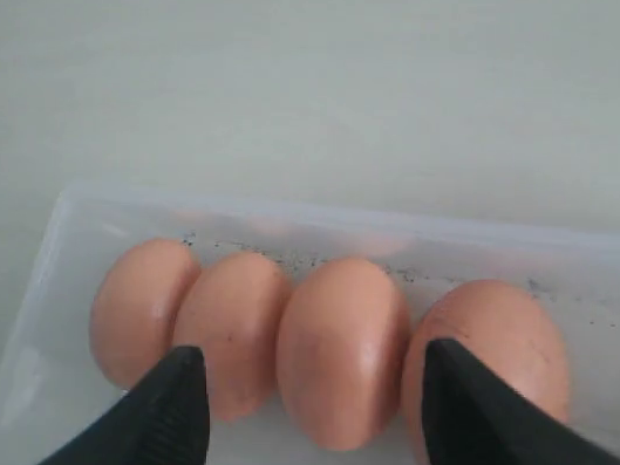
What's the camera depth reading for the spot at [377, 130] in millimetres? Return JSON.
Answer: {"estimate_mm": 236}
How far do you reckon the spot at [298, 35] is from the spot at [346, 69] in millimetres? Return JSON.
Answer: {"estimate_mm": 36}
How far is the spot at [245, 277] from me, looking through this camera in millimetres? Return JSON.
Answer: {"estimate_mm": 189}
